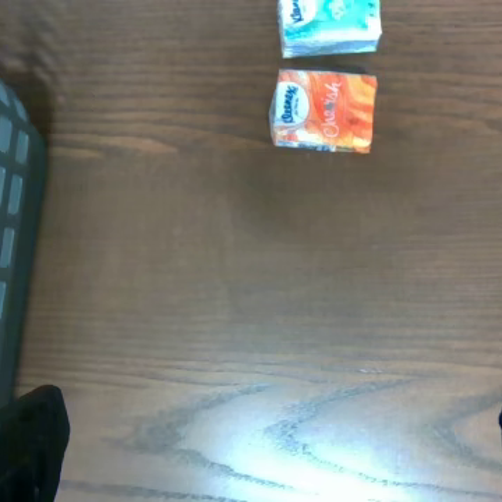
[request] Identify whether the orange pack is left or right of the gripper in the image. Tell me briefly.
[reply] Going by the photo, right.
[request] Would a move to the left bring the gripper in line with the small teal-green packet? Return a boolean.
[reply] False
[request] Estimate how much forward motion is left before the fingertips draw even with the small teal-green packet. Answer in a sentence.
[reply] The small teal-green packet is 30.1 cm ahead.
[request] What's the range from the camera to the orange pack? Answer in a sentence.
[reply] I'd say 32.8 cm.
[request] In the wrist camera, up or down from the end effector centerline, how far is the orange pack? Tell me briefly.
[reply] About 2.7 cm up.
